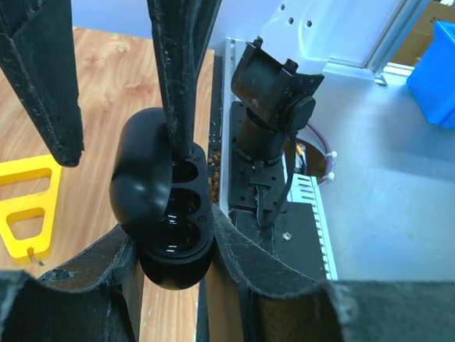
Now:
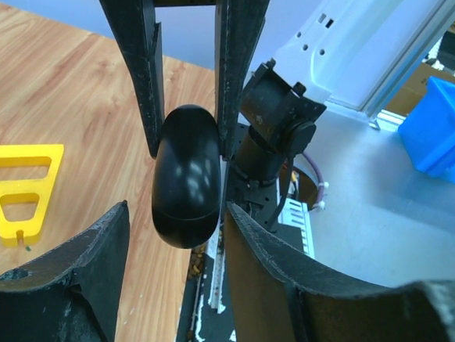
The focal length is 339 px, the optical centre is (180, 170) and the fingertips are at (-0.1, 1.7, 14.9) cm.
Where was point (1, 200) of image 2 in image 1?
[7, 219]
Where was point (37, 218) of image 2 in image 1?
[46, 233]
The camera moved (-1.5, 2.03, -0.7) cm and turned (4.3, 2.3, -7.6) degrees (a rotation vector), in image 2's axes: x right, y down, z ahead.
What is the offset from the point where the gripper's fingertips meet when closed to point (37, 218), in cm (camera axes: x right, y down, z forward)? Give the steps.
Match in image 1: (46, 233)
Lens distortion: small
Without the rotation = (46, 233) rotated by (-4.3, -2.3, 7.6) degrees = (19, 241)
Disparity in y = 241 - 218 = 23 px
Pixels from centre = 241 - 170 = 71 px
Depth = (focal length * move down - pixels from centre * move ahead) / disparity = (339 * 2.03 - 71 * (-0.7)) / 23 = (688.17 - (-49.7)) / 23 = 737.87 / 23 = 32.1 cm
Right of the camera = (x - centre x) * depth / focal length = (37 - 180) * 32.1 / 339 = -13.5 cm
Down from the camera = (y - centre y) * depth / focal length = (218 - 170) * 32.1 / 339 = 4.5 cm
Offset = (right, down, depth) - fingertips = (-13.5, 4.5, 32.1) - (-0.1, 1.7, 14.9) = (-13.4, 2.8, 17.2) cm
Between the fingers? no
